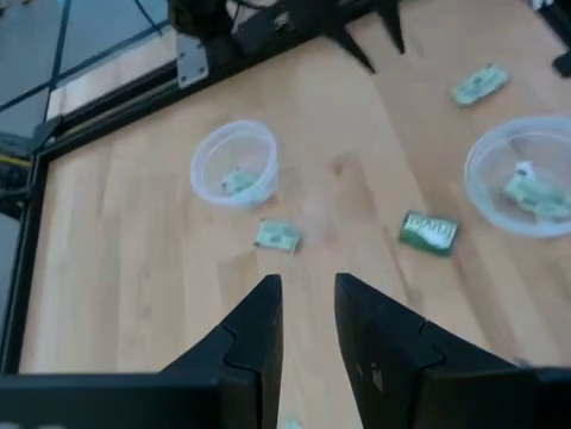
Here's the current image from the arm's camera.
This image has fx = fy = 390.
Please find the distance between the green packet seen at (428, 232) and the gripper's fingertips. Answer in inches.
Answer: 11.4 in
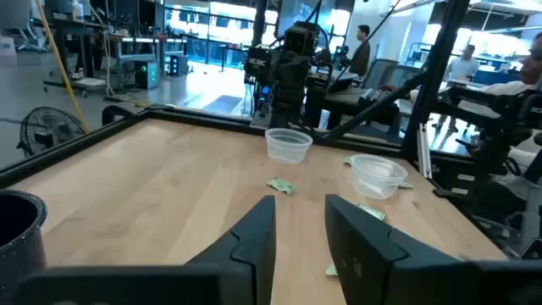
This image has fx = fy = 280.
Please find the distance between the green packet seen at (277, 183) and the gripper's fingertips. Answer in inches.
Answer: 15.8 in
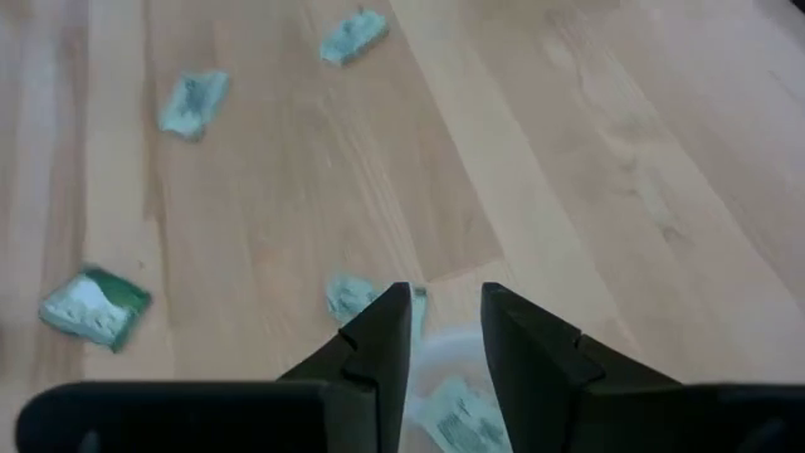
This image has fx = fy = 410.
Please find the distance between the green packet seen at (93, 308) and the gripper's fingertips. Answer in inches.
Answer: 8.2 in
